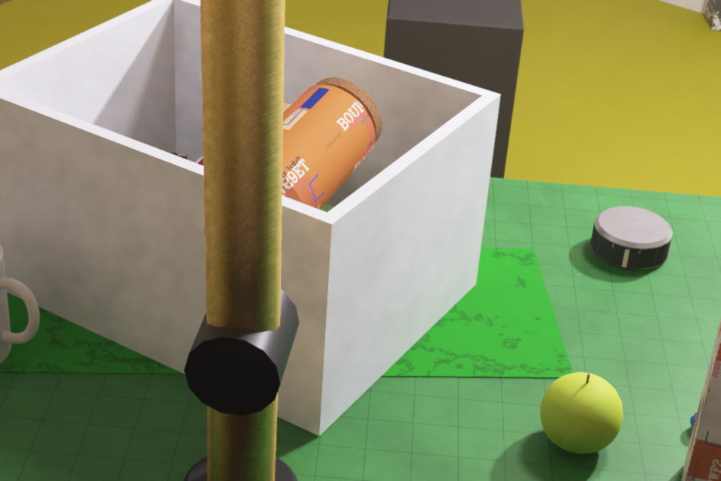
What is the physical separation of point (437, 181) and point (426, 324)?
16.6 centimetres

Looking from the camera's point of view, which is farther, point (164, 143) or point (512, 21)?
point (512, 21)

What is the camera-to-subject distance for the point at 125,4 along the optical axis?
416.6cm

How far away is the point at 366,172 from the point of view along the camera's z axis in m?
1.414

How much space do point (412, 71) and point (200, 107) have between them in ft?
0.934

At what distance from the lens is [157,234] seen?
3.921ft

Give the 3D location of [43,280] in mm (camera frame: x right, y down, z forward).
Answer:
(-307, 39, 1312)

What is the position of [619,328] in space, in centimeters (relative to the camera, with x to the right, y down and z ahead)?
(26.2, 8.9, 136.7)

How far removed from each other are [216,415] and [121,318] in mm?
280

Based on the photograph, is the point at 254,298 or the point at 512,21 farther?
the point at 512,21

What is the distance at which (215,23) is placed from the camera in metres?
0.855

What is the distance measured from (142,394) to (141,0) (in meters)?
3.134

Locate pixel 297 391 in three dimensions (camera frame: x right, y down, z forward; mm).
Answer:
(-56, 133, 1186)

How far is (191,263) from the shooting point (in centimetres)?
118.8

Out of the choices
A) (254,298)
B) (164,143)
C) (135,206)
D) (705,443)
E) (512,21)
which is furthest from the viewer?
(512,21)

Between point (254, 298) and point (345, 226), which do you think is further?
point (345, 226)

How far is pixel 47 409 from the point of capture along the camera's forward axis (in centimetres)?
120.6

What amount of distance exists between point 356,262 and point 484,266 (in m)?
0.333

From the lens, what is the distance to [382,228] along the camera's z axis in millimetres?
1166

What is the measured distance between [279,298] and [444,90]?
0.405 meters

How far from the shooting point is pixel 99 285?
49.96 inches

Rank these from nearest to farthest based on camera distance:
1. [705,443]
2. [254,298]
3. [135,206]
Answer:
1. [254,298]
2. [705,443]
3. [135,206]

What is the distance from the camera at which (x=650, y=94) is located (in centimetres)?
384.9
